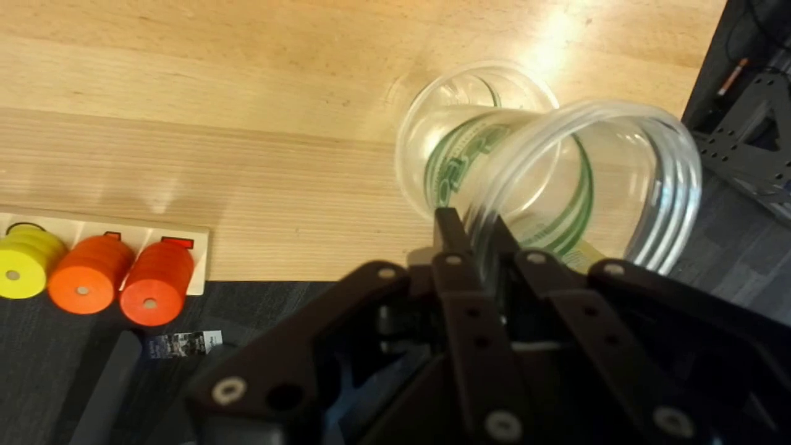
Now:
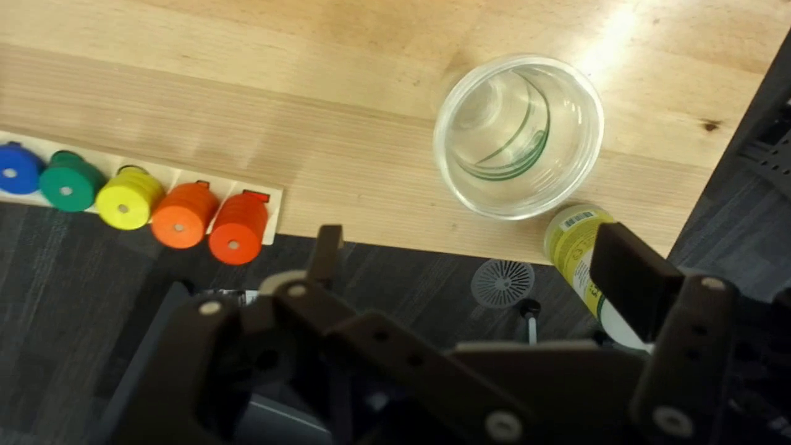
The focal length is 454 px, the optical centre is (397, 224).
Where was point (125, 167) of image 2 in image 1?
[16, 225]
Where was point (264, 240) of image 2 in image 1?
[192, 290]
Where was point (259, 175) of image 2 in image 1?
[179, 218]
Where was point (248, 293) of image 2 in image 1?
[207, 333]
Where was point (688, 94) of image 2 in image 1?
[628, 93]
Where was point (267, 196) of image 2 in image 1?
[190, 242]
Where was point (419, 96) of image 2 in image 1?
[351, 117]
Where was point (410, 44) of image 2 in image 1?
[334, 62]
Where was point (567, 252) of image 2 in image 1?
hidden
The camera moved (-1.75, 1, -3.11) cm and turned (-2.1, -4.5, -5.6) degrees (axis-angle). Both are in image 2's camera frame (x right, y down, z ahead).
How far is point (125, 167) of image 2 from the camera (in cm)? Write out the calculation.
Same point in image 1: (16, 225)
Lens distortion: small
Without the rotation = (16, 225) rotated by (2.1, 4.5, 5.6) degrees = (75, 175)
Disparity in x = 75 − 125 = -50 px
Pixels from centre = 75 − 397 = -322 px
Depth = (focal length × move right − pixels from centre × move ahead) / disparity = (454 × (-1.75) − (-322) × (-3.11)) / (-50) = (-794.5 − 1001.42) / (-50) = -1795.92 / (-50) = 35.9 cm
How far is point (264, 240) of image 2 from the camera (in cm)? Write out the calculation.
Same point in image 1: (192, 290)
Lens distortion: small
Without the rotation = (192, 290) rotated by (2.1, 4.5, 5.6) degrees = (230, 253)
Disparity in x = 230 − 264 = -34 px
Pixels from centre = 230 − 397 = -167 px
Depth = (focal length × move right − pixels from centre × move ahead) / disparity = (454 × (-1.75) − (-167) × (-3.11)) / (-34) = (-794.5 − 519.37) / (-34) = -1313.87 / (-34) = 38.6 cm
